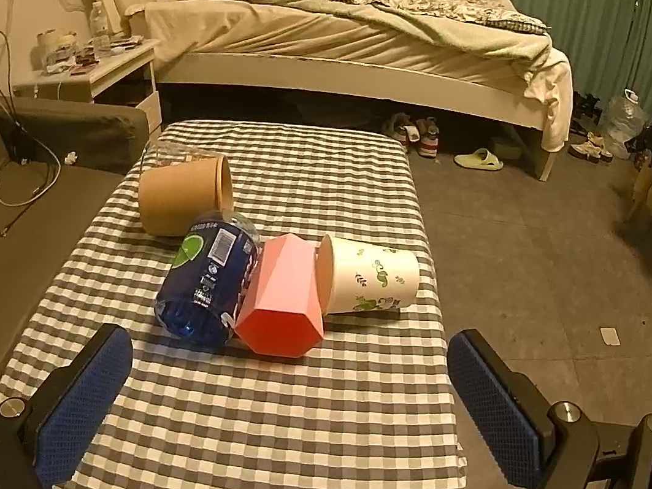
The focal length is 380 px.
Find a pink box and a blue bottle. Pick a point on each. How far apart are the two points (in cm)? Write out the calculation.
Pink box: pixel (279, 321), depth: about 27.4 cm
Blue bottle: pixel (198, 301), depth: about 27.4 cm
Gap in the image plane: about 6.3 cm
Depth gap = 27.4 - 27.4 = 0.0 cm
Total distance = sqrt(gap in the image plane^2 + depth gap^2) = sqrt(6.3^2 + 0.0^2) = 6.3 cm
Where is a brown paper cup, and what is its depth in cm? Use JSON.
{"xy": [174, 193], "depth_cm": 35.8}
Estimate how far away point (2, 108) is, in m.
0.84
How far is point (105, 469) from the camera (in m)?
0.21
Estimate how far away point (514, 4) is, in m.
2.23
